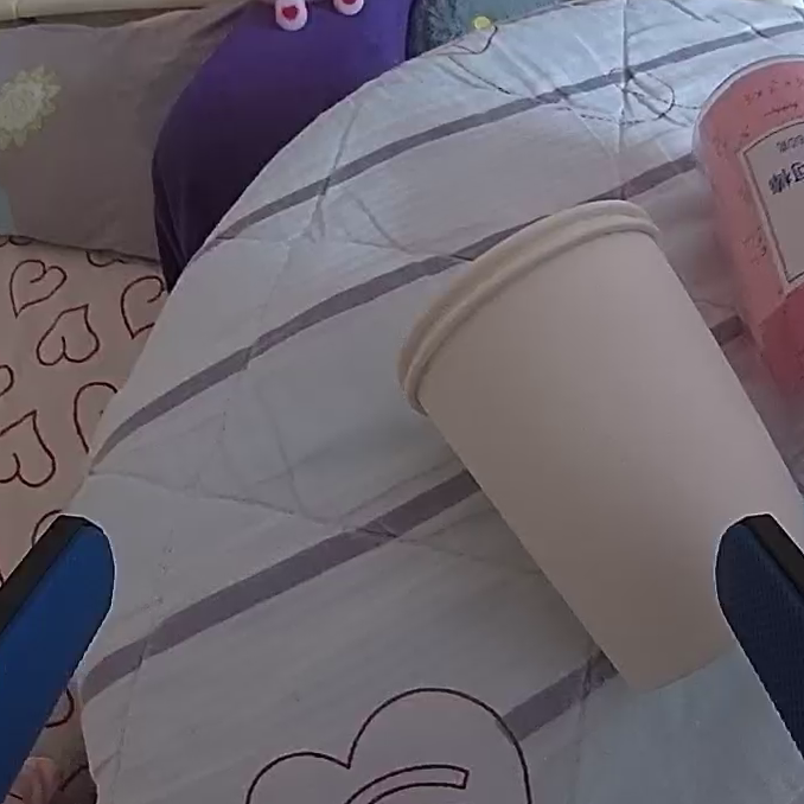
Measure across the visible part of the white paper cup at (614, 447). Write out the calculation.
Real size ≈ 5.8 cm
Opposite edges: (511, 527), (726, 362)
Size in the image = √((726 − 511)² + (527 − 362)²) = 271 px
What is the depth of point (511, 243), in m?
0.146
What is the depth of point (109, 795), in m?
0.141
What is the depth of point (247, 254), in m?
0.247
